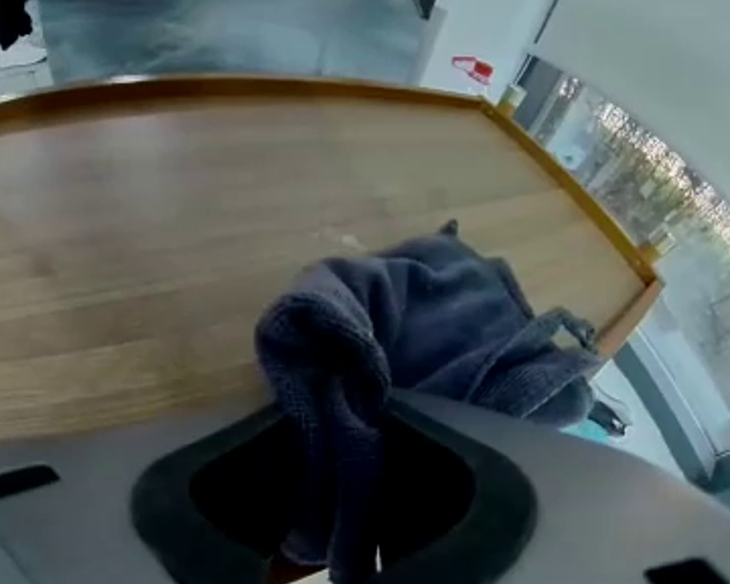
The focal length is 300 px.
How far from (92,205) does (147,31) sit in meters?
0.272

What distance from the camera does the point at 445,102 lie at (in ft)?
0.971

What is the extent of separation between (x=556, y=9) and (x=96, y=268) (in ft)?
2.398

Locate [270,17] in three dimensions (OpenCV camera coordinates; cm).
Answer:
(-10.9, -32.2, 26.3)

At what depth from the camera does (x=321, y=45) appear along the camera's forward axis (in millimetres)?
321

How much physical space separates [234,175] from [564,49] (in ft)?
1.982

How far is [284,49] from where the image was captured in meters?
0.306

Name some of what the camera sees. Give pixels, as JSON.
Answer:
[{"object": "bunched dark blue cloth", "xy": [412, 309]}]

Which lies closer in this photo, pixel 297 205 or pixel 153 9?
pixel 297 205

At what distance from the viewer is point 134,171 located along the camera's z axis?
140 mm

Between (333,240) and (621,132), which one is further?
(621,132)

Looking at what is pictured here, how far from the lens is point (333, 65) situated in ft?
1.161

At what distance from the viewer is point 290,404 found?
0.086 metres

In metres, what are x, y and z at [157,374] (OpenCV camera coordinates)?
(-0.078, 0.034, 0.103)

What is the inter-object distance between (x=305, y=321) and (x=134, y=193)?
132 mm

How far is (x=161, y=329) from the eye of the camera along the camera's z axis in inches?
4.39

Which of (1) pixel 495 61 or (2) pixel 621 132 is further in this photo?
(2) pixel 621 132

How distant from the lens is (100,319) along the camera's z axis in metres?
0.103
